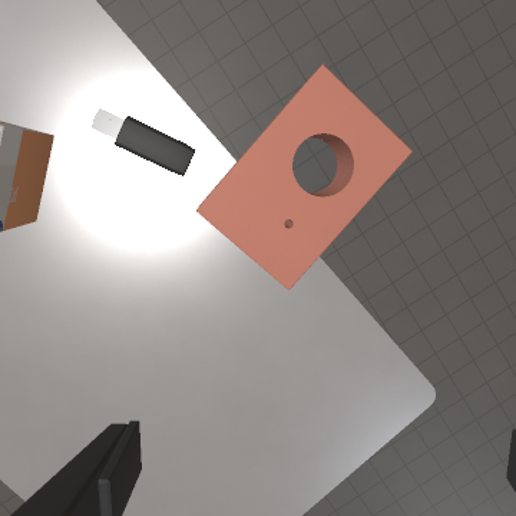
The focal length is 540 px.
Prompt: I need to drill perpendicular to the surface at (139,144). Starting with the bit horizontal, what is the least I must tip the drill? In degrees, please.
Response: ~89 deg

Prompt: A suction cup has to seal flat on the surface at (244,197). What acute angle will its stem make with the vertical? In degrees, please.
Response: ~0 deg

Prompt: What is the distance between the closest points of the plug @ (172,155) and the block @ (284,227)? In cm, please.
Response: ~1.7 centimeters

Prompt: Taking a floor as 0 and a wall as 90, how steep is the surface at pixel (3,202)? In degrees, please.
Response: ~90 deg

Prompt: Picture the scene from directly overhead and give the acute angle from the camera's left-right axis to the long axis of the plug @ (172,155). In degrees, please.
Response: ~25 deg

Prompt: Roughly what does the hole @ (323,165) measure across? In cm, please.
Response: ~3.2 centimeters

